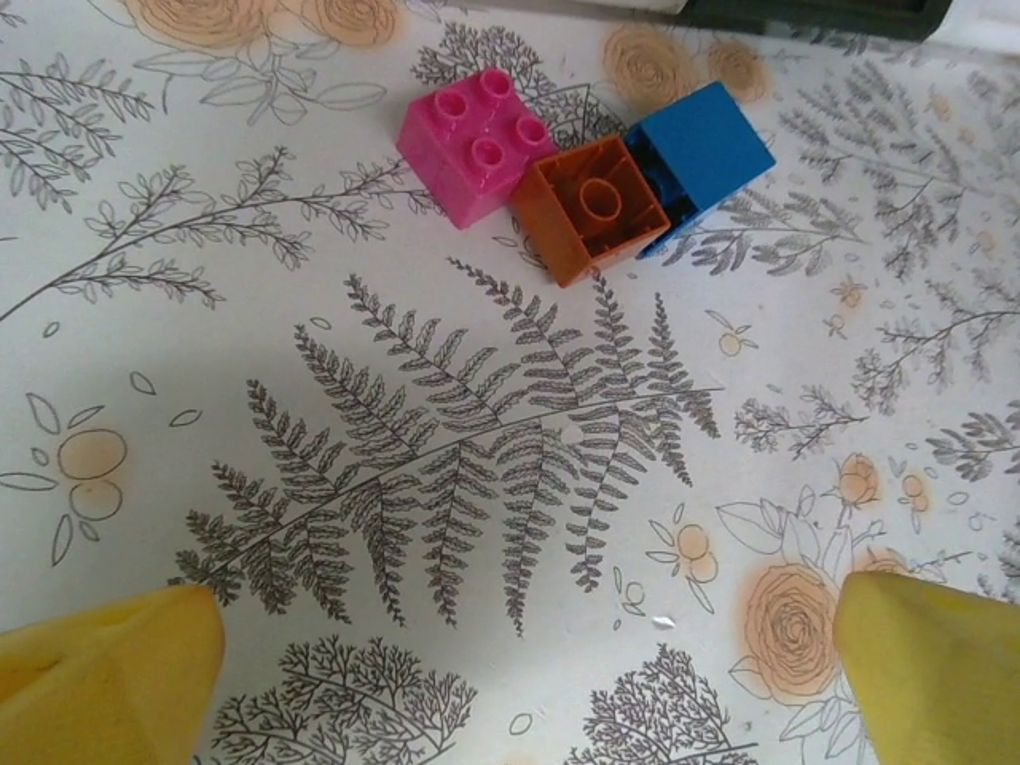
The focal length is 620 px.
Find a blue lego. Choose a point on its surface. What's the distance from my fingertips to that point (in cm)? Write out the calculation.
Where the fingertips would meet: pixel (527, 610), depth ≈ 9.4 cm
Blue lego: pixel (695, 150), depth ≈ 17.8 cm
Forward = object depth - fingertip depth = 17.8 - 9.4 = 8.4 cm
Right of the fingertips ≈ 5.0 cm
Down from the fingertips ≈ -10.1 cm
Straight-line distance = √(forward² + right² + down²) = √(8.4² + 5.0² + (-10.1)²) = 14.1 cm
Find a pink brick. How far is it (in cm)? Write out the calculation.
Position in the image: (469, 139)
Edges: (422, 179), (525, 105)
Apparent size = √((525 - 422)² + (179 - 105)²) = 127 px
Actual size ≈ 3.6 cm
Distance = focal length × actual size / apparent size = 620 × 3.6 / 127 = 17.6 cm
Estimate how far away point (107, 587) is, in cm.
13.0
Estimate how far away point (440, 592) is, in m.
0.154
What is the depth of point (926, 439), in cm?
22.9
